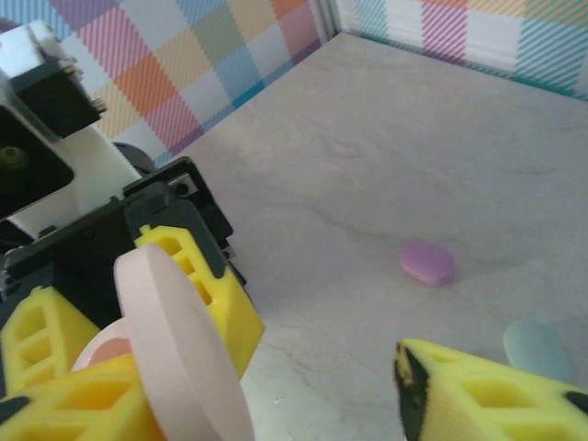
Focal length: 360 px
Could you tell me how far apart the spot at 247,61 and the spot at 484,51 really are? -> roughly 0.455 m
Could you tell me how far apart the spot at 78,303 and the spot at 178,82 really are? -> roughly 0.664 m
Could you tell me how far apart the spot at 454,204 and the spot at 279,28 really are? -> roughly 0.559 m
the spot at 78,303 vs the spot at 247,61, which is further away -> the spot at 247,61
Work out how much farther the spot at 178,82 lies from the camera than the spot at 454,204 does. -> roughly 0.265 m
